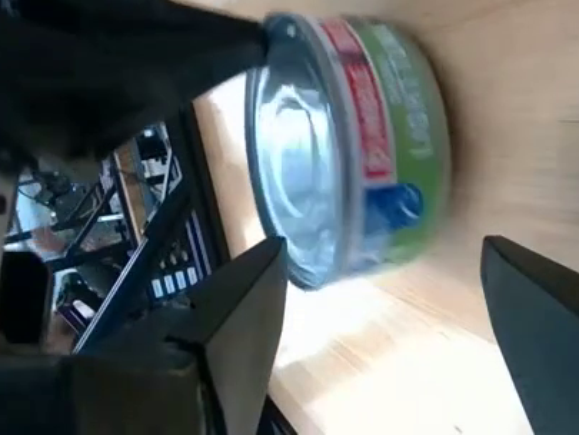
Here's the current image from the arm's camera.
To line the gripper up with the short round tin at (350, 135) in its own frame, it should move 0.4 inches left and 1.0 inches up.
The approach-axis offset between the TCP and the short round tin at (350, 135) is 0.7 inches.
